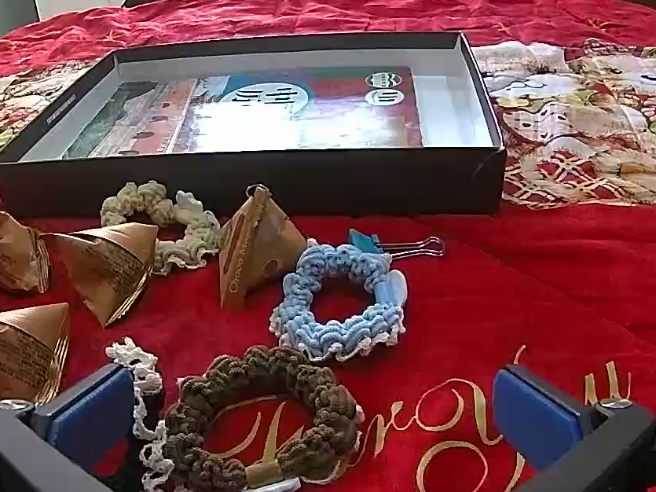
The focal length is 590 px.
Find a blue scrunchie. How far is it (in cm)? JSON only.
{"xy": [351, 336], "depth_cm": 23.4}
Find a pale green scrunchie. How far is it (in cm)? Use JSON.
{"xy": [199, 244], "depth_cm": 30.7}
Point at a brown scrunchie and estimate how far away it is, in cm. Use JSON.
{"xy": [269, 372], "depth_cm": 22.4}
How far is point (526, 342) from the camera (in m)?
0.242
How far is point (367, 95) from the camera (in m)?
0.450
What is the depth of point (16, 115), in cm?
51.4
